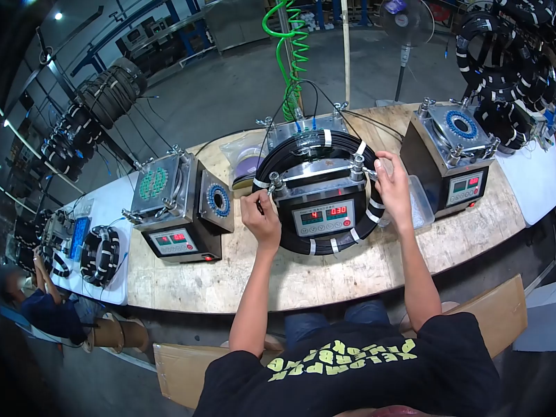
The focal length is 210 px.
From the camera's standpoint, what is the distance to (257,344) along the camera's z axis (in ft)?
1.272

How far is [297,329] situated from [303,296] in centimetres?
13.4

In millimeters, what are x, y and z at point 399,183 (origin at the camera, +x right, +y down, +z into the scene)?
(225, -45, 347)

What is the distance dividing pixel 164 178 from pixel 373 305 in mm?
750

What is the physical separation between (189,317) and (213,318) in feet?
0.820

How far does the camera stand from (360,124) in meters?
0.787

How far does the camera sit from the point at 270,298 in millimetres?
608

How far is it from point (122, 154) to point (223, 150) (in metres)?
0.754

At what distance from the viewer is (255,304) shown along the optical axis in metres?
0.431

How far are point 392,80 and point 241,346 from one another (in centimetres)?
260.1

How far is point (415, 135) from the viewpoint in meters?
0.528

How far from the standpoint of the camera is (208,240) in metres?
0.722

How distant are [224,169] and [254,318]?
609 mm

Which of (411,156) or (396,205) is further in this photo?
(411,156)

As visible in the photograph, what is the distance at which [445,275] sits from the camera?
0.942 metres

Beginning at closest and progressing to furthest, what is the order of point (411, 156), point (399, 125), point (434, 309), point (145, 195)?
point (434, 309) < point (145, 195) < point (411, 156) < point (399, 125)

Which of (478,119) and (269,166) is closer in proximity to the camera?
(269,166)

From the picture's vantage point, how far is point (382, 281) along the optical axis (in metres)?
0.549

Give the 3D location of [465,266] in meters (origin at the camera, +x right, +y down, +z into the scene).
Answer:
(1.170, 0.401, 0.928)

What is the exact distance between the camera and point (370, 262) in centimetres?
58.3

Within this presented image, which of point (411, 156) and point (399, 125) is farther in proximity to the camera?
point (399, 125)

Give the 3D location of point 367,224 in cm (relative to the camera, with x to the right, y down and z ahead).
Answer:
(21.6, 4.2, 48.5)

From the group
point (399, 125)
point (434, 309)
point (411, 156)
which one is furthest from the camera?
point (399, 125)
